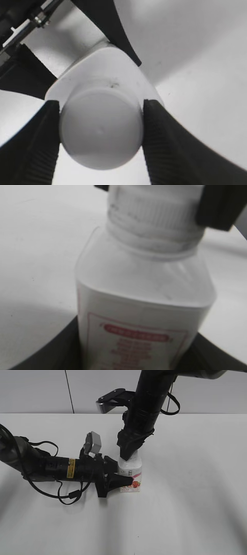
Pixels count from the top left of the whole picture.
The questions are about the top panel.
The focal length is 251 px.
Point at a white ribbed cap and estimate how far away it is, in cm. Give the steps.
Pixel: (100, 129)
Opposite edges: (101, 83), (101, 169)
Size in the image = 169 - 83 = 86 px
True size ≈ 3.8 cm
Depth = focal length × true size / size in the image = 251 × 3.8 / 86 = 11.1 cm
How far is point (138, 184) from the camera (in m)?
0.248
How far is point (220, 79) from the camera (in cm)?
22.1
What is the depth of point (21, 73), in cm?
16.2
